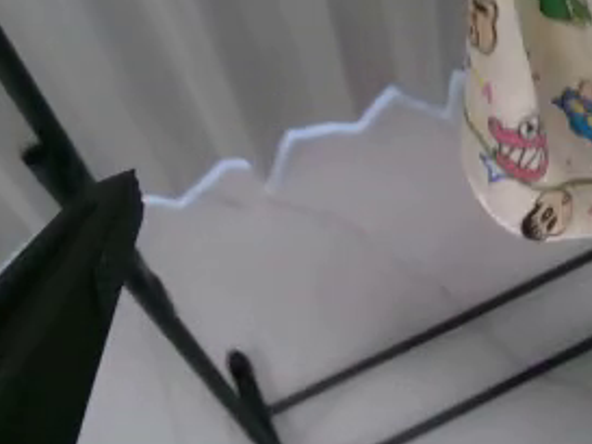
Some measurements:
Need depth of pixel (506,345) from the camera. 1149 millimetres
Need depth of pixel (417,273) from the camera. 1269 millimetres
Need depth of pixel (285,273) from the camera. 1328 millimetres
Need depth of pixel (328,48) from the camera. 1368 millimetres
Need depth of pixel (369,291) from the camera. 1269 millimetres
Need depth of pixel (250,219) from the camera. 1418 millimetres
